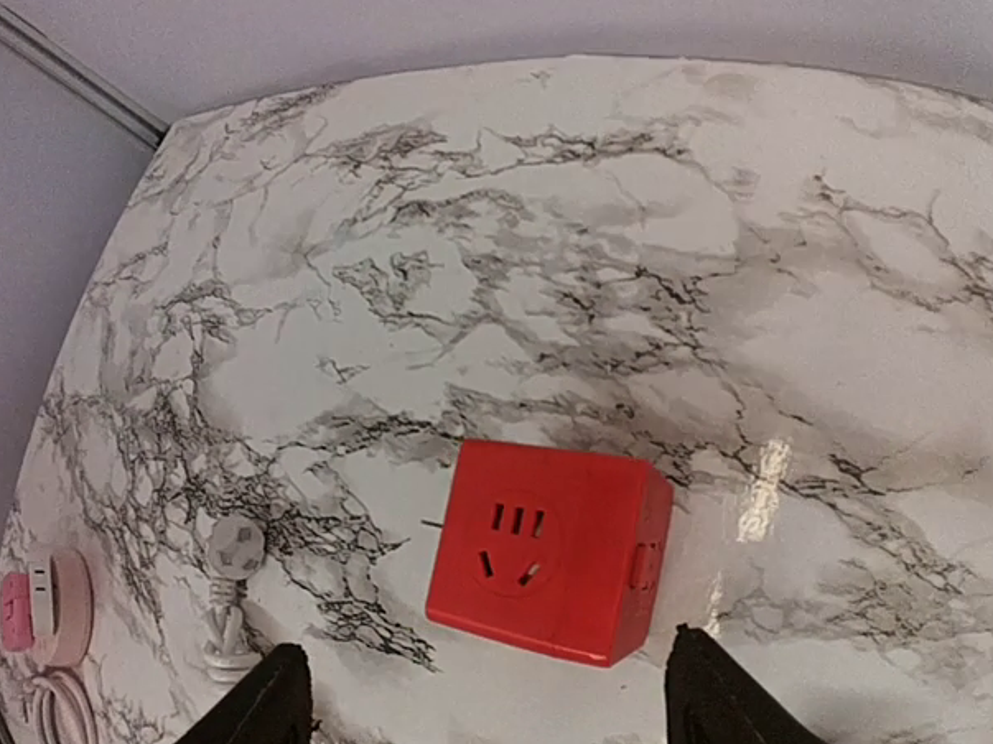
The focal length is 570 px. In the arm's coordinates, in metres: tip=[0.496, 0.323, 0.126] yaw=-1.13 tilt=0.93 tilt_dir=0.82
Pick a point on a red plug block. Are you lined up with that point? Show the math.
Red plug block: pixel (554, 534)
Where the gripper would land if lowered vertically: (573, 648)
Offset right in the image ≈ -0.005 m
Offset up in the image ≈ 0.032 m
Image right, in the arm's axes = (cos(yaw), sin(yaw)) = (cos(-1.13), sin(-1.13)) = (0.427, -0.904)
Image up, in the arm's axes = (-sin(yaw), cos(yaw)) = (0.904, 0.427)
Move = offset right * image right + offset up * image up = -0.005 * (0.427, -0.904) + 0.032 * (0.904, 0.427) = (0.027, 0.018) m
Goal = tip + move = (0.496, 0.323) + (0.027, 0.018) = (0.523, 0.341) m
Distance to move = sqrt(0.027^2 + 0.018^2) = 0.032 m
Lined up (within 0.02 m)? 0.032 >= 0.02, so no
